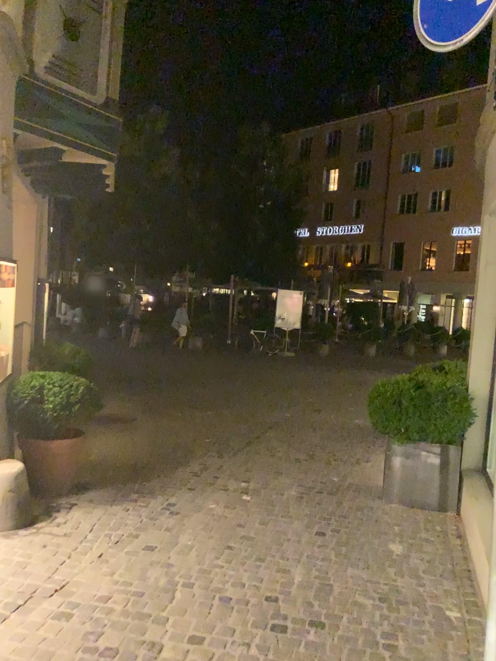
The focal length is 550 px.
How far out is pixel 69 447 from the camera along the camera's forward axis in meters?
4.54

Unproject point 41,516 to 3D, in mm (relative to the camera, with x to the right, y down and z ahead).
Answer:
(-1521, 1429, 4078)

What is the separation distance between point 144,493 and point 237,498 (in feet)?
2.58

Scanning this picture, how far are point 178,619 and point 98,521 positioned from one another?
4.68 feet

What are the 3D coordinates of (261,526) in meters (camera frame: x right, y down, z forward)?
(0.10, 1.50, 4.07)

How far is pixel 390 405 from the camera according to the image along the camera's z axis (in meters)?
4.92

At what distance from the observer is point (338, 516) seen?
172 inches

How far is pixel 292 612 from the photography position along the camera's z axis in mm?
2934

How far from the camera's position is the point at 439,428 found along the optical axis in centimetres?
455

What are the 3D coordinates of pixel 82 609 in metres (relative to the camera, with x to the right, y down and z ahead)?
(-0.85, 1.48, 2.85)

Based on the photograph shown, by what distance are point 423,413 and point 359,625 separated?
7.15ft

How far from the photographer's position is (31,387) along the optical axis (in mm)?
4414

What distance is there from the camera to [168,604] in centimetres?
295

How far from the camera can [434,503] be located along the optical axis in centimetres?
471

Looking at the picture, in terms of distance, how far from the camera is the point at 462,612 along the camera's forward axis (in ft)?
9.96
